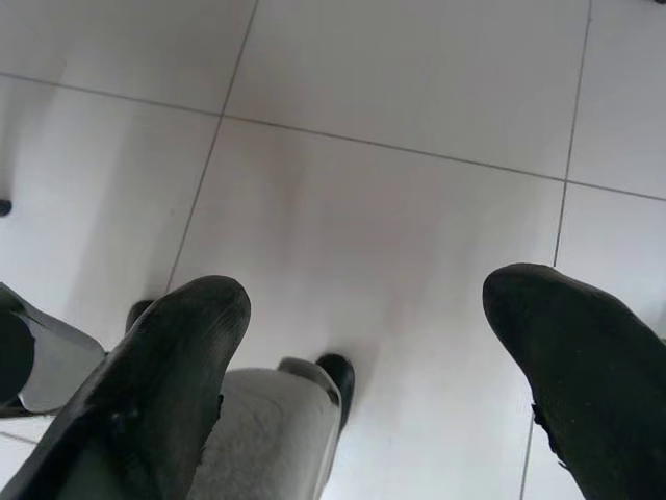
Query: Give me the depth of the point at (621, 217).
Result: 61.7cm
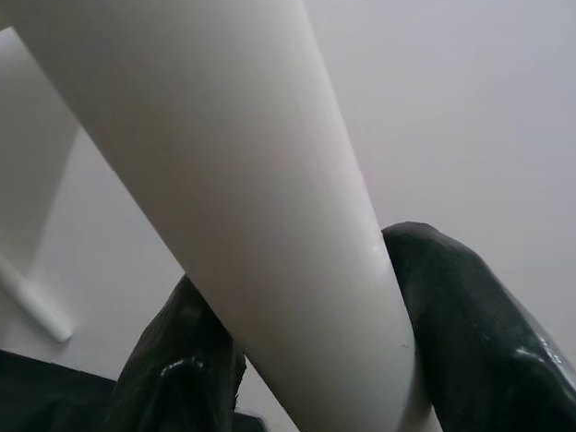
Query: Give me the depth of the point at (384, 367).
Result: 6.4cm
